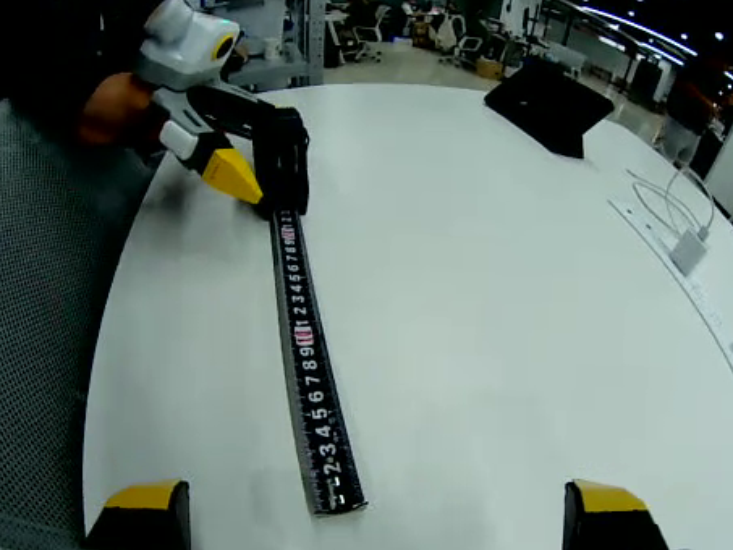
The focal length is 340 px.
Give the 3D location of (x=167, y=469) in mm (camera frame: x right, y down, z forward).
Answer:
(-111, 102, 143)

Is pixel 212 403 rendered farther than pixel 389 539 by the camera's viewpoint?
Yes

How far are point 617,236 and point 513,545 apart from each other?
35.2cm

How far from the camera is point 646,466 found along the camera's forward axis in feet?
0.486

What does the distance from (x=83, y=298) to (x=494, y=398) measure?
1.086ft

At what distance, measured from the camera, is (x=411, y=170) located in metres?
0.361

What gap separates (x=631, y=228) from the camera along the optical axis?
347mm

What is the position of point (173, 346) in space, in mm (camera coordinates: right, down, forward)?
(-127, 43, 197)

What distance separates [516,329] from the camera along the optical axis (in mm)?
223

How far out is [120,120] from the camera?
0.226 meters

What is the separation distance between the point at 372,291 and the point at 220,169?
14.4 cm

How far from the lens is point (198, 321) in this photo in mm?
213

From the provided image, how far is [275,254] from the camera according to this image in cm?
25.0

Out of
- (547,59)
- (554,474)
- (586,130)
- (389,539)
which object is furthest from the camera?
(547,59)

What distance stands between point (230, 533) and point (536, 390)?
0.196 metres

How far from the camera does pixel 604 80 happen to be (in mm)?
4097

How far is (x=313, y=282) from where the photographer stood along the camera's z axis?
0.788 ft

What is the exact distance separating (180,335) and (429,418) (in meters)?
0.168

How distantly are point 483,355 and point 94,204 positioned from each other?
0.382 metres

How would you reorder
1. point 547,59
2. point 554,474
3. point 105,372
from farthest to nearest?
point 547,59 > point 105,372 > point 554,474

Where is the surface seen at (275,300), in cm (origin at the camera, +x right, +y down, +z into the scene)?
(-6.2, 1.6, 22.8)

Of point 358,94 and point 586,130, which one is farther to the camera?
point 358,94

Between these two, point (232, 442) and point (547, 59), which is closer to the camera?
point (232, 442)
